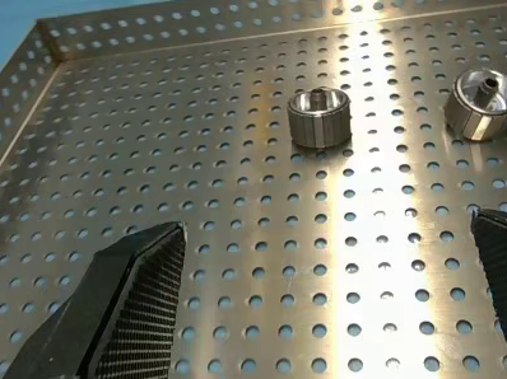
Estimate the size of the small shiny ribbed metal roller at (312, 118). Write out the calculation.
True size ≈ 3.5 cm
Opposite edges: (289, 119), (349, 117)
Apparent size = √((349 − 289)² + (119 − 117)²) = 60 px
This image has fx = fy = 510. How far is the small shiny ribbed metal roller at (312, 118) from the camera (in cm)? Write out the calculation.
Depth = focal length × true size / apparent size = 510 × 3.5 / 60 = 29.8 cm
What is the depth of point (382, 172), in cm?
28.0
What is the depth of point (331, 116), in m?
0.286
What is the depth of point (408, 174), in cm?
27.4
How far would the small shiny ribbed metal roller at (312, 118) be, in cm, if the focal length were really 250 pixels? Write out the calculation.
Depth = focal length × true size / apparent size = 250 × 3.5 / 60 = 14.6 cm
